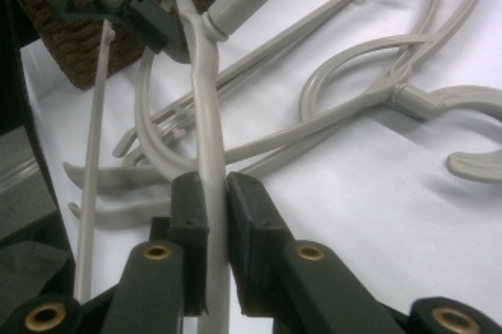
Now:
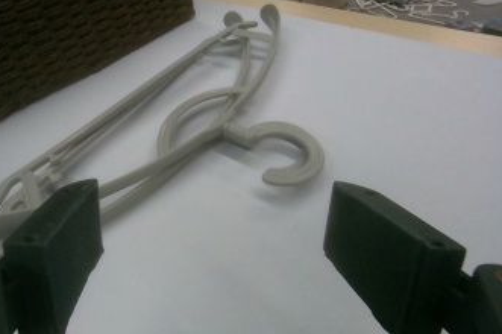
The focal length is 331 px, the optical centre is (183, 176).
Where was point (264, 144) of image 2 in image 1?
[451, 117]
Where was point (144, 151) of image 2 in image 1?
[282, 111]
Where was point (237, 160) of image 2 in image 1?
[405, 135]
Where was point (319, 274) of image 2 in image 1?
out of view
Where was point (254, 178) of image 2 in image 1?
[430, 163]
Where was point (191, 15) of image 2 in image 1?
out of view
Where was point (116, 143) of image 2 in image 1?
[247, 99]
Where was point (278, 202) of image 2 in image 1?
[466, 202]
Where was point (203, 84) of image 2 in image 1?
[365, 30]
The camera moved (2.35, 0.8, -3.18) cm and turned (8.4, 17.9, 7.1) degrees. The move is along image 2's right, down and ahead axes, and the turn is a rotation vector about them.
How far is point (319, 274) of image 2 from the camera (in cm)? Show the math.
Same point in image 1: out of view, so can't triangulate
Depth ≈ 20.3 cm
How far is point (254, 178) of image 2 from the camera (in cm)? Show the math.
Same point in image 1: (430, 163)
Lens distortion: small
Without the rotation = (430, 163) rotated by (-8.4, -17.9, -7.1) degrees = (296, 190)
Shift in x = 296 − 254 = 42 px
Pixels from centre = 296 − 183 = 113 px
Depth = (focal length × move right − pixels from centre × move ahead) ÷ shift = (331 × 2.35 − 113 × (-3.18)) ÷ 42 = (777.85 − (-359.34)) ÷ 42 = 1137.19 ÷ 42 = 27.1 cm
